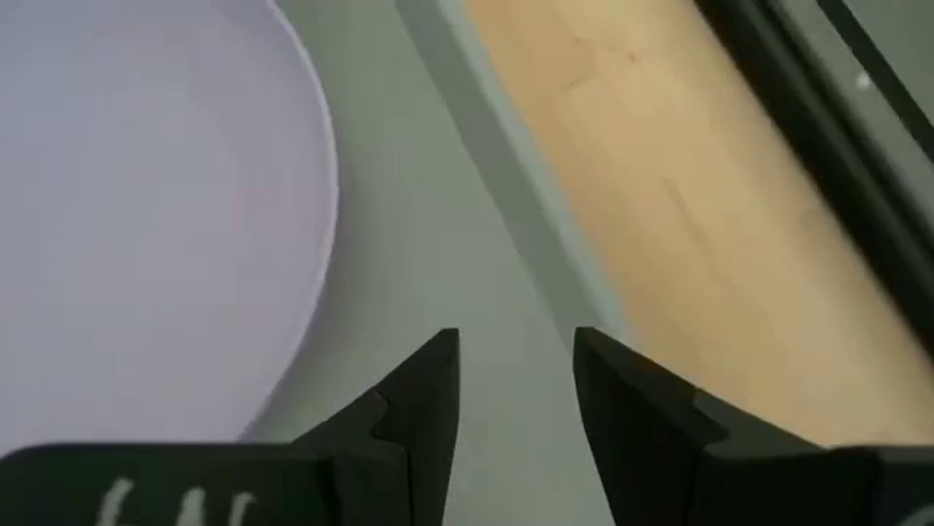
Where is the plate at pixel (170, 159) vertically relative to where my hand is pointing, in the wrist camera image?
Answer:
Target offset 0.028 meters up.
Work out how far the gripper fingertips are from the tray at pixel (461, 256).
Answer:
My estimate: 0.097 meters.
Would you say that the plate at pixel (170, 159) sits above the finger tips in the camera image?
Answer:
Yes.
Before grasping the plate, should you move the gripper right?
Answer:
no
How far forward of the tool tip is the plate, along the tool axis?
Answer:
The plate: 0.105 meters.
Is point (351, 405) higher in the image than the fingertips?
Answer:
No.
